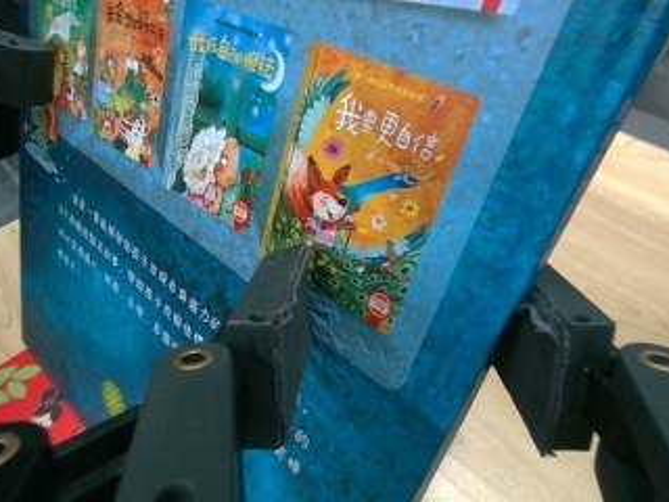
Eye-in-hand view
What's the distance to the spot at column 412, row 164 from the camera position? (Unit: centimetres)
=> Depth: 8.2 centimetres.
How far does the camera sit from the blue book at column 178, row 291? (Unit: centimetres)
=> Maybe 15.4 centimetres.
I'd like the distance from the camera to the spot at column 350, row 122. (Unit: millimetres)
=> Estimated at 89 millimetres.
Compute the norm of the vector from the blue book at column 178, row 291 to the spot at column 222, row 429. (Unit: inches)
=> 4.2 inches
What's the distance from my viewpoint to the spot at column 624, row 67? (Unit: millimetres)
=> That's 60 millimetres.
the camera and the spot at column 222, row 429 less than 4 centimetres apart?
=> nope
